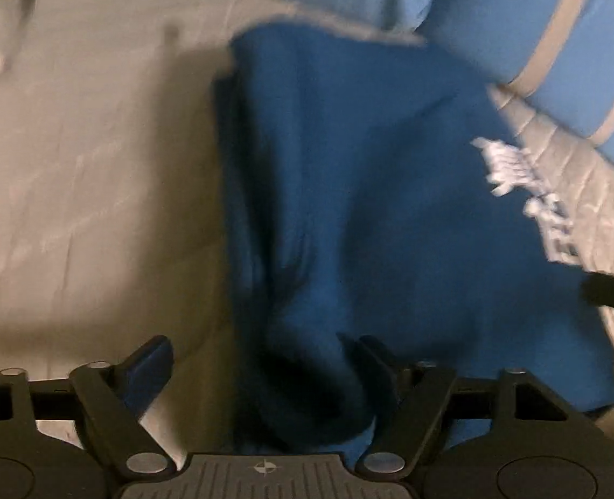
Prompt: Distance of the spot at (55, 372) from the lens, in centimetres? Just the number.
Response: 13.4

Prompt: How far away does the spot at (38, 64) sit from the point where this was shot, in centimetres? Just the number.
Response: 20.9

Prompt: Compare the spot at (113, 331) with the spot at (10, 46): which one is closer to the camera?
Response: spot at (113, 331)

Prompt: depth check: the spot at (197, 291) vs the spot at (41, 5), which is farther
Response: spot at (41, 5)

Prompt: Checking: how far is the spot at (34, 133) from my camera right now, in centimetres? Just the number.
Response: 18.4

